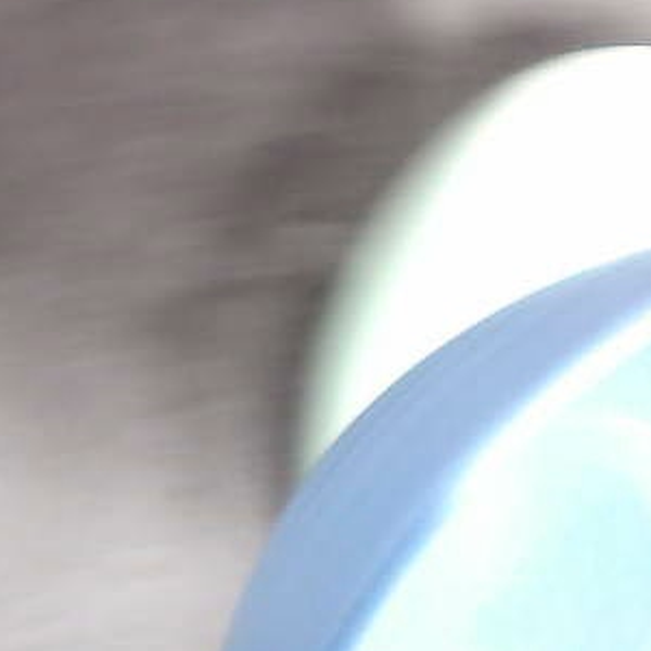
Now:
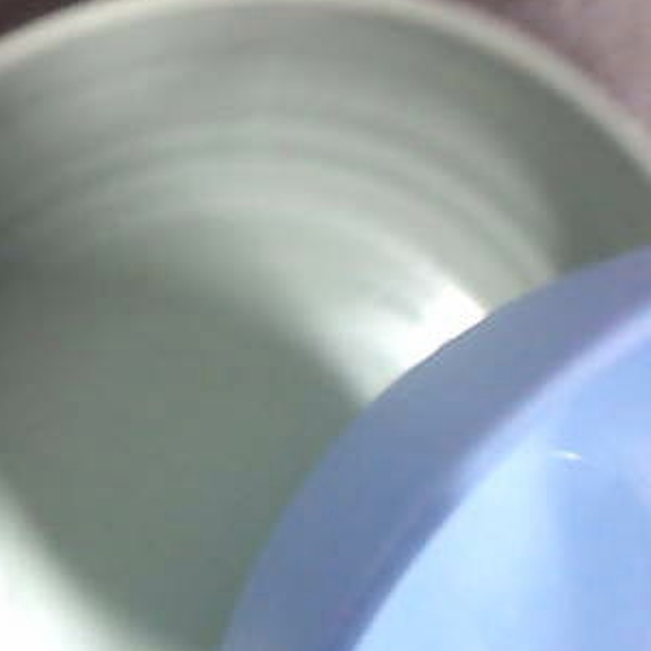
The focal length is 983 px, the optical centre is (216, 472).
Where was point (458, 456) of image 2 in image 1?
moved
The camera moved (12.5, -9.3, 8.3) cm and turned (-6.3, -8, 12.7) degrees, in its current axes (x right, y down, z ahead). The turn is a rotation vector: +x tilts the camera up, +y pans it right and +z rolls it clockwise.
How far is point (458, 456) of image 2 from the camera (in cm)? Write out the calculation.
Match in image 1: it moved, so can't triangulate
Depth by eye ≈ 7.6 cm
